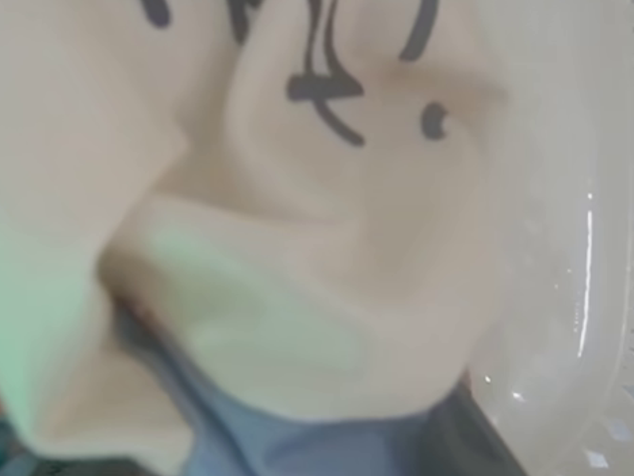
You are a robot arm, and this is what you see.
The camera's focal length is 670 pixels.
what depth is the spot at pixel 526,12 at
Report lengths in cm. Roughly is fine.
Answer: 14 centimetres.
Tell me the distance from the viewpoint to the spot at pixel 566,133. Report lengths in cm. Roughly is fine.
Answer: 15 centimetres.
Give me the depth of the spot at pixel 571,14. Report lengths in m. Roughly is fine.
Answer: 0.14 metres.
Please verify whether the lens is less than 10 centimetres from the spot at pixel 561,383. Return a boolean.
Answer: False
